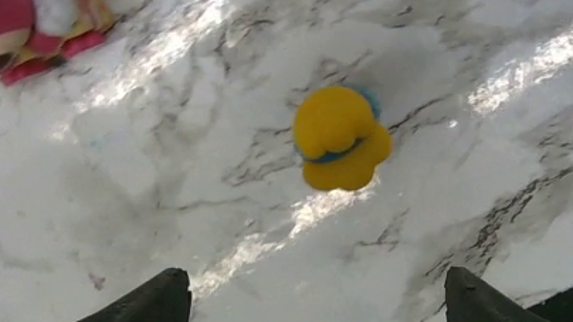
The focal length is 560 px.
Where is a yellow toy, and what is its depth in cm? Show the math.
Pixel: (342, 142)
Endpoints: (328, 86), (355, 191)
Size in pixels = sqrt((355 - 328)^2 + (191 - 86)^2) = 108 px
Actual size: about 3.3 cm
Depth = focal length * actual size / size in pixels = 560 * 3.3 / 108 = 17.1 cm
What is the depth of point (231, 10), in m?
0.200
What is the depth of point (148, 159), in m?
0.225
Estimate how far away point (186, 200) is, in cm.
23.0
